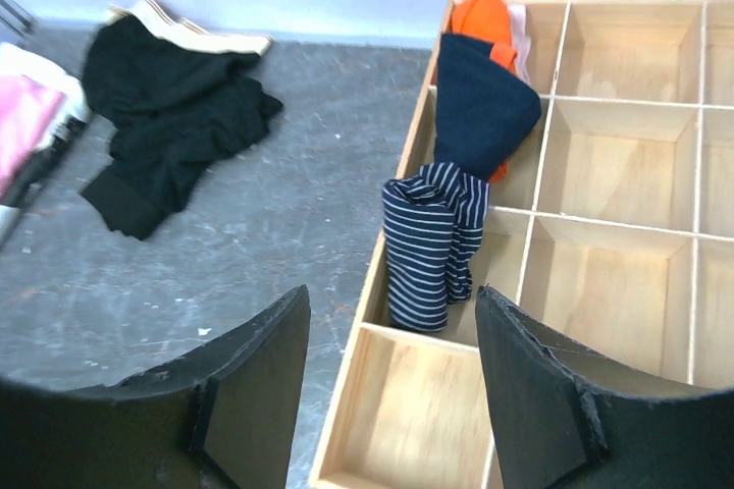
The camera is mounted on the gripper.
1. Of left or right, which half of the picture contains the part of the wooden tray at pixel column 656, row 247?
right
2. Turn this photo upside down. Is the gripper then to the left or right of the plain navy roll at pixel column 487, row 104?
right
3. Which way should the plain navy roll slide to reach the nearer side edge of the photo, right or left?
right
